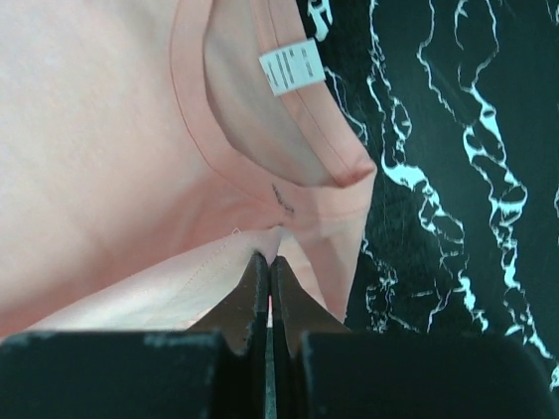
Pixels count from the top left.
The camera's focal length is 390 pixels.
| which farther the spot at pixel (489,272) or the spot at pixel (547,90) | the spot at pixel (489,272) |
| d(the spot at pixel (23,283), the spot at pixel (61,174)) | 9.6 cm |
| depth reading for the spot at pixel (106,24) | 23.4 cm |
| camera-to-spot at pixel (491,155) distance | 26.1 cm |
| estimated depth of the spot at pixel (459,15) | 23.4 cm |
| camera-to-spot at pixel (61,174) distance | 26.3 cm |
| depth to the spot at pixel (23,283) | 28.9 cm |
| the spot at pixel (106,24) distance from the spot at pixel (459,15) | 21.3 cm |
